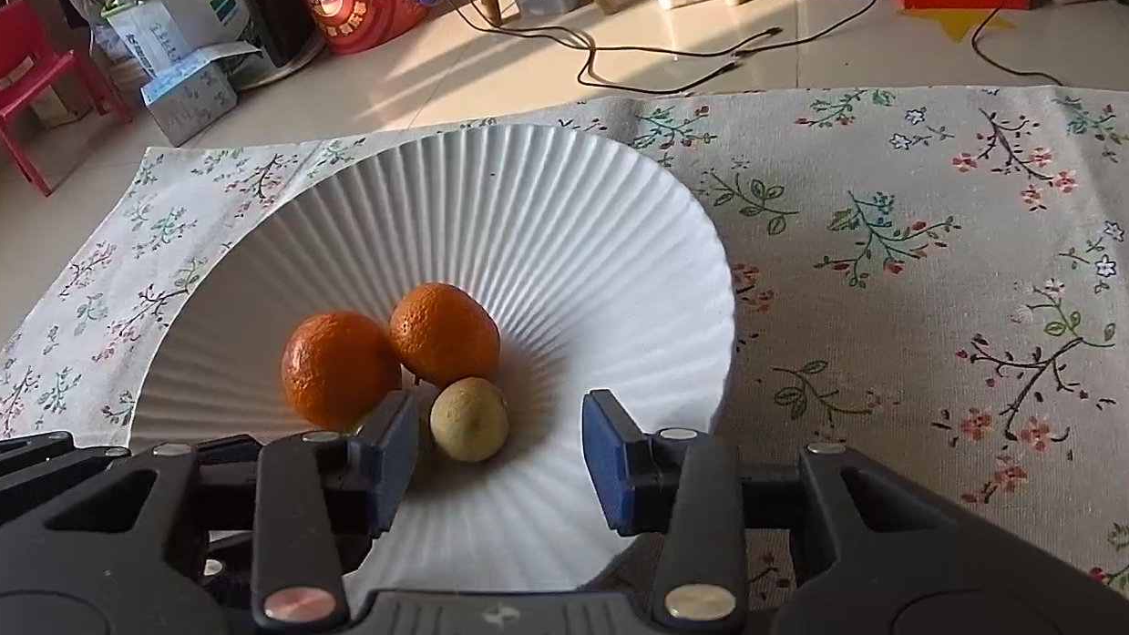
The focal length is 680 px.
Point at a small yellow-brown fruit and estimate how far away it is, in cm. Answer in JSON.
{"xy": [469, 417], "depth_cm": 19.2}
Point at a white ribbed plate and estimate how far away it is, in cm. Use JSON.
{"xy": [595, 212], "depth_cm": 23.5}
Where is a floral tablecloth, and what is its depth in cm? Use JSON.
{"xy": [959, 286], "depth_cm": 18.9}
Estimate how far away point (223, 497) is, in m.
0.08
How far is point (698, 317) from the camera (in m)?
0.18
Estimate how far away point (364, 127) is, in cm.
112.2
